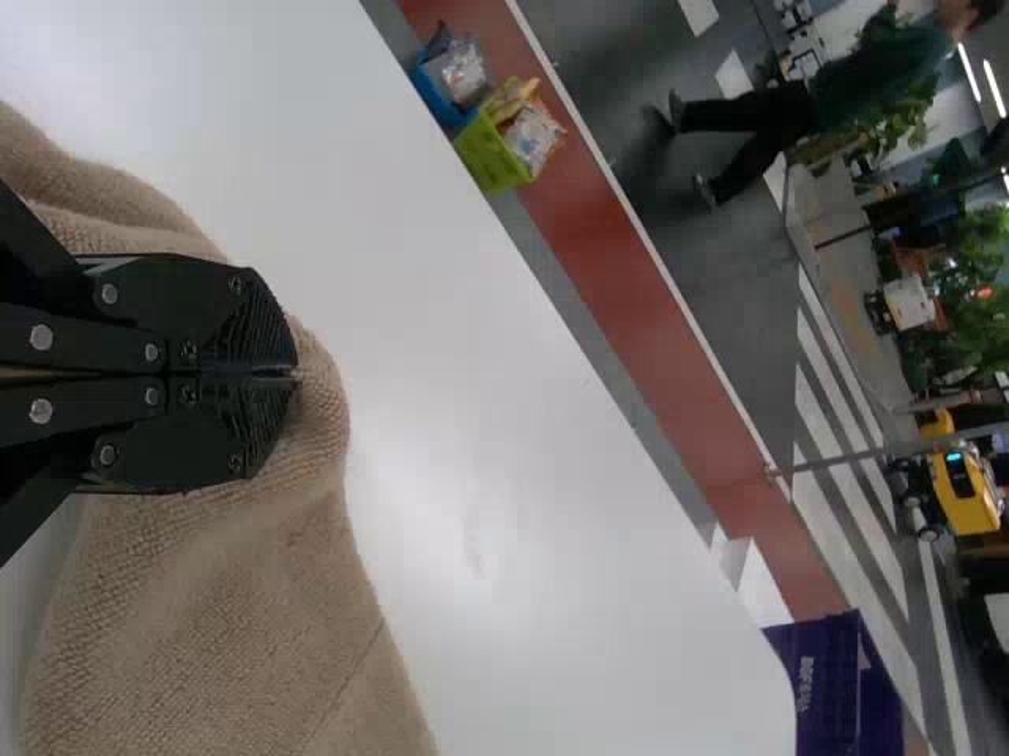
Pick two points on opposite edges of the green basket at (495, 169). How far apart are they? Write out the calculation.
Real span ≈ 22.1 cm
Edge pixels: (465, 127), (510, 188)
Span in the image = √((510 − 465)² + (188 − 127)²) = 76 px
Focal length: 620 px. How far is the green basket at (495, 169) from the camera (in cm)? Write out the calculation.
Depth = focal length × real span / span in the image = 620 × 22.1 / 76 = 180.3 cm
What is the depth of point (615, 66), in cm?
348.9
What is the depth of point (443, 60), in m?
1.84
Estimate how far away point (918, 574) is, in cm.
580.8
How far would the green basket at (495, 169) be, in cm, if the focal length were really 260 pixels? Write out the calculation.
Depth = focal length × real span / span in the image = 260 × 22.1 / 76 = 75.6 cm
